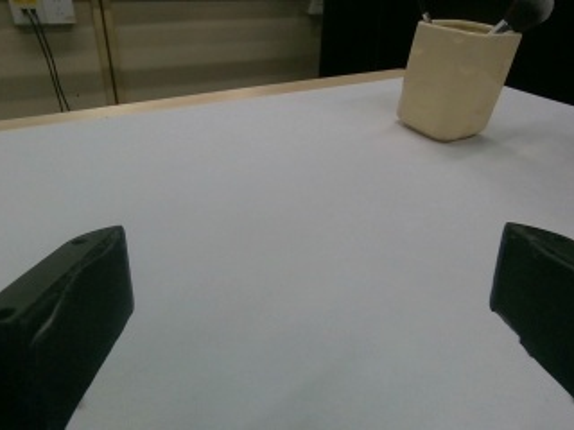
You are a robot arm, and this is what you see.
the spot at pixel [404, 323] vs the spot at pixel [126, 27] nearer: the spot at pixel [404, 323]
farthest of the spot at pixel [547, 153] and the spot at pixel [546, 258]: the spot at pixel [547, 153]
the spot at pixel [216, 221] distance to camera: 0.270 m
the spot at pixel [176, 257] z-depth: 0.236 m
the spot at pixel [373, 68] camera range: 1.500 m
